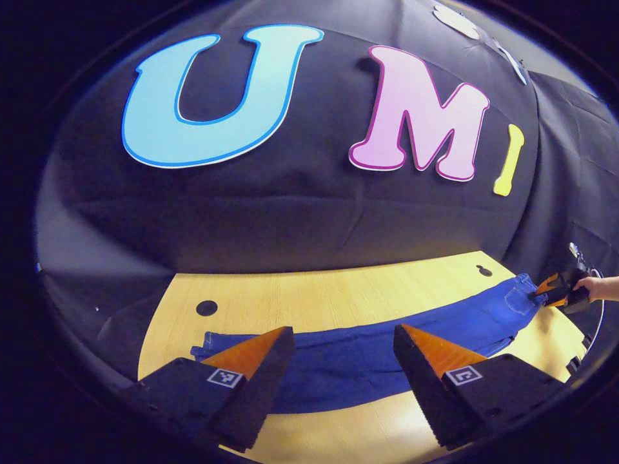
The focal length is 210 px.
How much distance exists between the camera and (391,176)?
0.372 meters

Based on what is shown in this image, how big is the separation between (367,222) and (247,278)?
1.168 feet

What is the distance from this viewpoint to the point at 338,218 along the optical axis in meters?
0.430

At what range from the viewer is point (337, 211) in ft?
1.365

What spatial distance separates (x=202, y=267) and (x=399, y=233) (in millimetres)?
526

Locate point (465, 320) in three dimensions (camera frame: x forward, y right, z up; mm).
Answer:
(347, 366, -247)

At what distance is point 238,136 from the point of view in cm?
28.5

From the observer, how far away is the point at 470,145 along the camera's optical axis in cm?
33.0

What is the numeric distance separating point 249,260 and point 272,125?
348 millimetres

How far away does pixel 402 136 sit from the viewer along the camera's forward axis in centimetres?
31.6

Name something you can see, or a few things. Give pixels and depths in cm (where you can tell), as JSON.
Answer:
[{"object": "waist", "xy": [520, 293]}, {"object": "jeans", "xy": [382, 348], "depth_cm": 32.4}, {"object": "cuffs", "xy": [204, 348], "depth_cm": 31.0}, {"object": "table", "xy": [330, 290], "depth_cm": 49.7}]

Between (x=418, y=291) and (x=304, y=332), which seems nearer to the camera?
(x=304, y=332)

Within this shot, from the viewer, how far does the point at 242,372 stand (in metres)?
0.079

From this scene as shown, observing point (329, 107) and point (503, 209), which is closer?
point (329, 107)

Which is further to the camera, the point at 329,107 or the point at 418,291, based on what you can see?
the point at 418,291

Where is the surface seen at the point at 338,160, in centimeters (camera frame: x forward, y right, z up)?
(34.0, 4.7, 14.4)

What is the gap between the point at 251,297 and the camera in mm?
469

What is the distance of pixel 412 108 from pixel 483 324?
0.576 meters
